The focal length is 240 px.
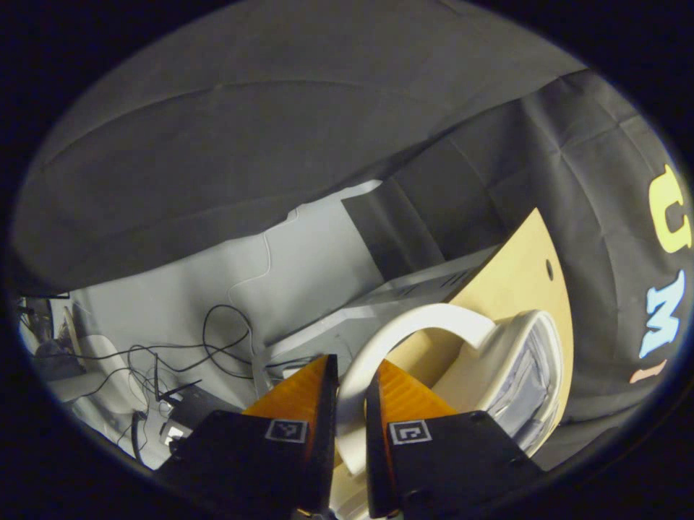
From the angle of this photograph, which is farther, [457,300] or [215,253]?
[215,253]

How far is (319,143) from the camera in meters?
0.551

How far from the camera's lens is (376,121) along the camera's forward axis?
548 millimetres

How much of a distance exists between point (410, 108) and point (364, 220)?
756 mm

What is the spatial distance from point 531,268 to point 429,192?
79.8 centimetres

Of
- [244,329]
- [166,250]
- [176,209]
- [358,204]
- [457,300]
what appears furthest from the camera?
[358,204]

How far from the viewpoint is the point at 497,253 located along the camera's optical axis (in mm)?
329

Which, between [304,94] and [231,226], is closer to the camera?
[304,94]

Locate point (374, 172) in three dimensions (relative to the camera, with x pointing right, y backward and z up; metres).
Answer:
(0.119, -0.930, 0.427)

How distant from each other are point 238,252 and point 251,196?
0.391 m

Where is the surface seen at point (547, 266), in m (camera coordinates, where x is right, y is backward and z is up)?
(0.553, -0.460, -0.018)

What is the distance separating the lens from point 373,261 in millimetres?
1204

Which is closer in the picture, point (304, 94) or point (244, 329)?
point (304, 94)

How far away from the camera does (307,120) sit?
0.431m

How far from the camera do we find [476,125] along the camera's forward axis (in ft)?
2.403

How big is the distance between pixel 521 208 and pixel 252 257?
1.211 m

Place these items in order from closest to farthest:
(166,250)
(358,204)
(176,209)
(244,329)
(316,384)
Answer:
(316,384)
(176,209)
(166,250)
(244,329)
(358,204)

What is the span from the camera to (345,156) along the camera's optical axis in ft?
2.240

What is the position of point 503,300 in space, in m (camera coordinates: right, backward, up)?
(0.250, -0.304, -0.072)

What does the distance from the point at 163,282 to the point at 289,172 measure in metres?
0.725

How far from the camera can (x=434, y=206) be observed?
1096 mm

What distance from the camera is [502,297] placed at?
30.3 cm

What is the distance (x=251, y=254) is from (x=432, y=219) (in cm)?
91.5
